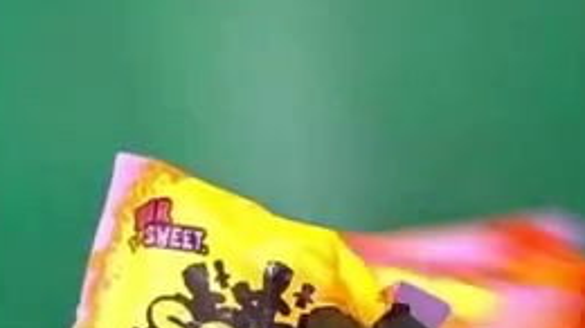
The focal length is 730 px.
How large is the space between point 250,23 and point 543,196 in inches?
5.66

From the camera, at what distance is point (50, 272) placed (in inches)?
11.17

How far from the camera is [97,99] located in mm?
290

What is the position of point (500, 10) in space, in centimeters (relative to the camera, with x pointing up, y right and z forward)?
(6.5, 8.9, 31.4)

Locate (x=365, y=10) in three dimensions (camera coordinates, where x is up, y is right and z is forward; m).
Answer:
(0.063, 0.030, 0.306)

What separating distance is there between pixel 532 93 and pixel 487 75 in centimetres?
2.2

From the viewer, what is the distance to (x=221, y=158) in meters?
0.295

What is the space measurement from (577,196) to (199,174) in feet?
0.532

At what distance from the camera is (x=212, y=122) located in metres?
0.295

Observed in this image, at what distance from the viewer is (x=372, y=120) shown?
0.997 ft

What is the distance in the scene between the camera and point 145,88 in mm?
293

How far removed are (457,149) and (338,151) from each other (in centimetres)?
5.1

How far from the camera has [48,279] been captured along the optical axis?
284mm

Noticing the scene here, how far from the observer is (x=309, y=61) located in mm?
302

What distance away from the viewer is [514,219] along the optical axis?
0.309 m

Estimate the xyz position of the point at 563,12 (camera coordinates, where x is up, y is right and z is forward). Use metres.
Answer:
(0.065, 0.117, 0.317)
